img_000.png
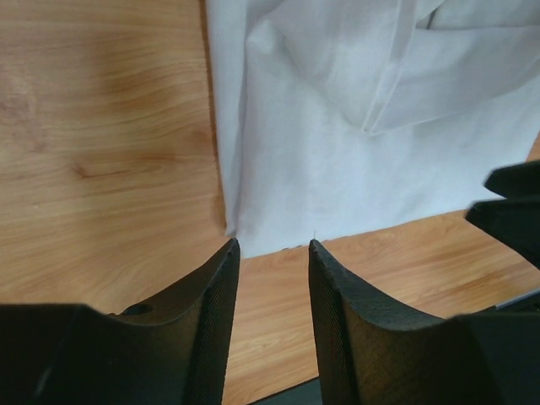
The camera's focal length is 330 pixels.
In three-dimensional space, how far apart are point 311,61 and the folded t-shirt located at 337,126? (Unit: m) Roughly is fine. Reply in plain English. Straight-line distance, point 311,61 to the folded t-shirt located at 337,126: 0.04 meters.
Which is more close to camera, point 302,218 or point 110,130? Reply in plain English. In the comparison between point 302,218 and point 110,130, the closer to the camera is point 110,130.
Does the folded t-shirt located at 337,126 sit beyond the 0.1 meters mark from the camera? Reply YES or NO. YES.
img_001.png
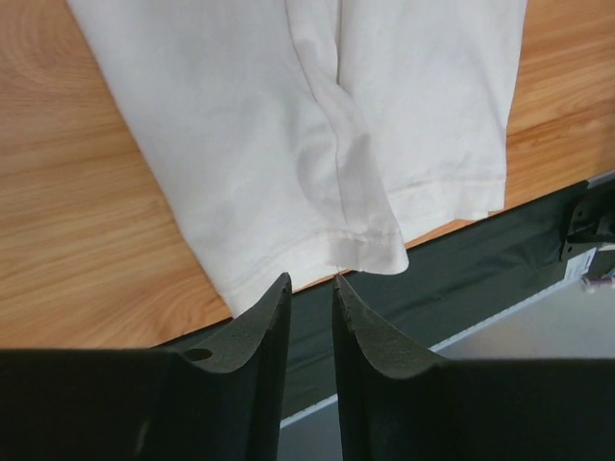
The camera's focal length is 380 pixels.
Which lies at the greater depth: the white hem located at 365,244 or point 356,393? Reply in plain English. From the camera's viewpoint, the farther of the white hem located at 365,244 and point 356,393 is the white hem located at 365,244.
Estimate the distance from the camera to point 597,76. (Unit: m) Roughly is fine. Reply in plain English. From where the picture was taken, point 597,76 is about 0.29 meters away.
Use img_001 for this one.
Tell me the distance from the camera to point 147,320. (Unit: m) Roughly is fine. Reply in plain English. The distance between the lens and point 147,320 is 0.22 meters.
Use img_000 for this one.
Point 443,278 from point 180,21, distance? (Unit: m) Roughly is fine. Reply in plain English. The distance from point 443,278 to point 180,21 is 0.34 meters.
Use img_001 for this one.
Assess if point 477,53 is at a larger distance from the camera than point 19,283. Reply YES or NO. YES.
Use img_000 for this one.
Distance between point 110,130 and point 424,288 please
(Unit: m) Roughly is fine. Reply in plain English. Taking depth into account, point 110,130 and point 424,288 are 0.33 meters apart.
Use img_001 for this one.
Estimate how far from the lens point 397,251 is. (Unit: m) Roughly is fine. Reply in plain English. Relative to the camera, point 397,251 sits at a depth of 0.21 meters.
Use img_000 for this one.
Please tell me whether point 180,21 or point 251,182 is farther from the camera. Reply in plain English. Looking at point 180,21 and point 251,182, the one further back is point 251,182.
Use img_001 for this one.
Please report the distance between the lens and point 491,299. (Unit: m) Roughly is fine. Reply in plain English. The distance between the camera and point 491,299 comes out to 0.36 meters.
